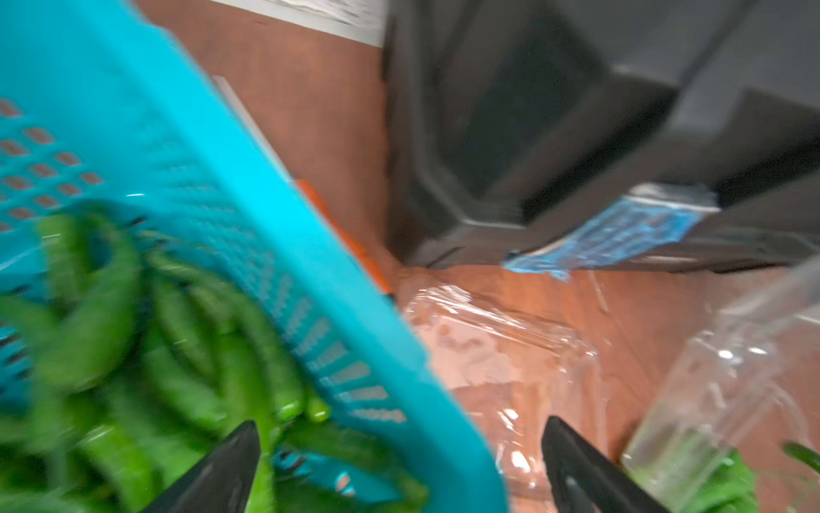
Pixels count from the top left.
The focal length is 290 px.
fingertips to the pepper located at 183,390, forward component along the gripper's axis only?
1.1 inches more.

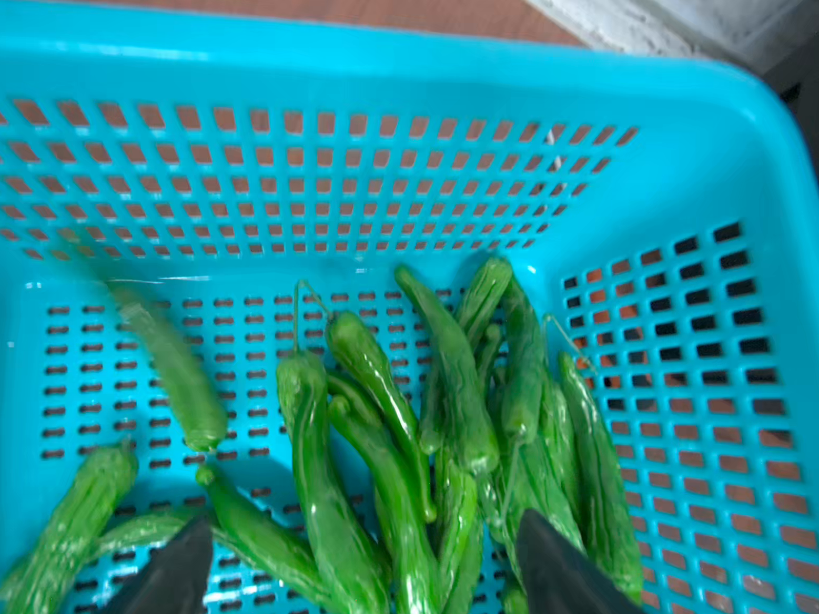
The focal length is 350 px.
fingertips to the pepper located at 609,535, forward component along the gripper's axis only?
1.5 inches more.

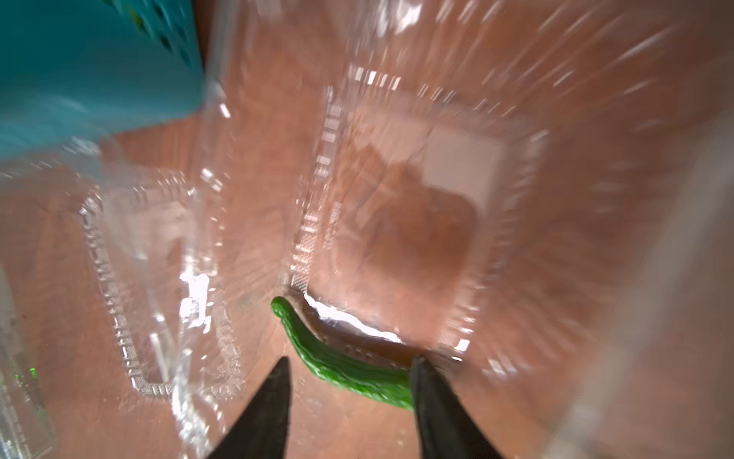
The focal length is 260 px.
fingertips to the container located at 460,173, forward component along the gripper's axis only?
2.2 inches more.

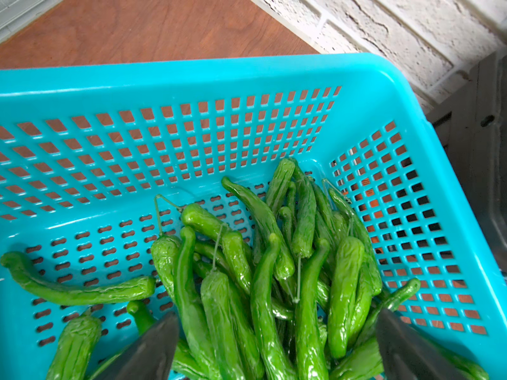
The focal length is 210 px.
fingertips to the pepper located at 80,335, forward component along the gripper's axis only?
0.9 inches more.

